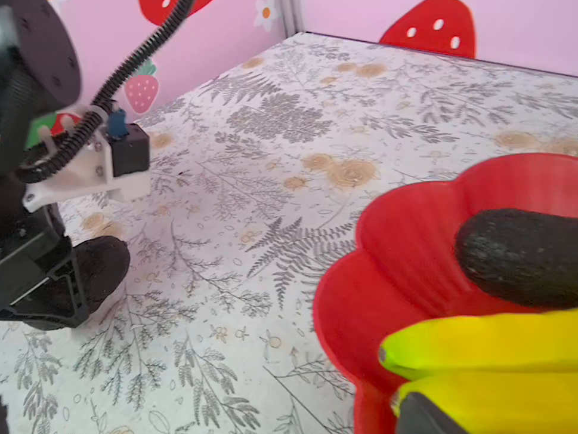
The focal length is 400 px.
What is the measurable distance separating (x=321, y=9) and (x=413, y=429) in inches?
29.67

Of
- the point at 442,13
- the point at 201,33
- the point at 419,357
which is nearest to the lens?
the point at 419,357

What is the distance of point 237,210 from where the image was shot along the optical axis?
40.7cm

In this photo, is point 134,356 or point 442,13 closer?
point 134,356

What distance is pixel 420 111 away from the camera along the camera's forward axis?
1.567 feet

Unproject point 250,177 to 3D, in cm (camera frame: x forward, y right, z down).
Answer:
(44.5, -4.6, -4.2)

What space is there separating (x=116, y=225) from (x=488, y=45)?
0.504 meters

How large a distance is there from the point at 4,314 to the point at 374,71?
51.2 cm

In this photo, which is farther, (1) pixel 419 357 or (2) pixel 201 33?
(2) pixel 201 33

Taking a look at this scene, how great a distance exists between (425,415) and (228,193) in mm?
353

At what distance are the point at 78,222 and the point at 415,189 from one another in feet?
1.184

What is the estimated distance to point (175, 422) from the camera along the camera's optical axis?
0.850ft

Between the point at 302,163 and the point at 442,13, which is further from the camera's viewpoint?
the point at 442,13

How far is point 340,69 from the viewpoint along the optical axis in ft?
1.963

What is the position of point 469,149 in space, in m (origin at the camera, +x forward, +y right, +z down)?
(0.415, 0.161, -0.061)

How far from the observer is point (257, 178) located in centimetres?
43.9

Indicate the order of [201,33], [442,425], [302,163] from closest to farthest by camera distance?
[442,425] → [302,163] → [201,33]

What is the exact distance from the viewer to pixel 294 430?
0.250m

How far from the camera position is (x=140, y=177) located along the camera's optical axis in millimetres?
255

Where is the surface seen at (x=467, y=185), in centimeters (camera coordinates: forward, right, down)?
(31.1, 11.8, -2.2)

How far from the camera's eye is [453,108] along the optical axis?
46.9 cm

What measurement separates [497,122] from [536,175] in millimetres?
149

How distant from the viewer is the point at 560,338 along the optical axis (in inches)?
9.10
